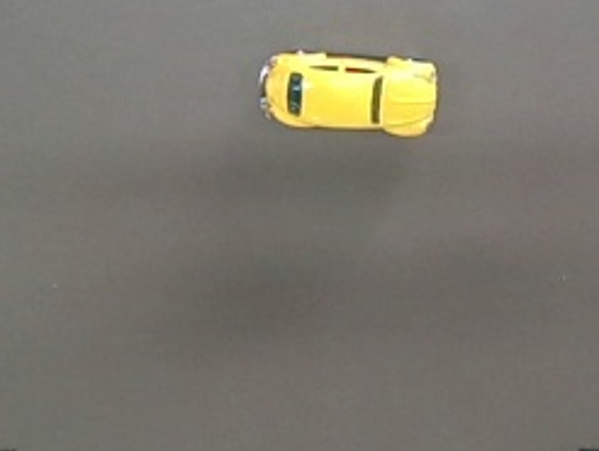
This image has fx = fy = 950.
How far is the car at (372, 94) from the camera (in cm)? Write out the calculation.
Real size ≈ 10.9 cm
Edges: (260, 88), (438, 99)
Apparent size = √((438 − 260)² + (99 − 88)²) = 178 px
Depth = focal length × real size / apparent size = 950 × 10.9 / 178 = 58.2 cm
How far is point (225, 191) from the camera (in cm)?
61.7
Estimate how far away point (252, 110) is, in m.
0.61
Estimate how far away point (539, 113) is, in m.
0.60
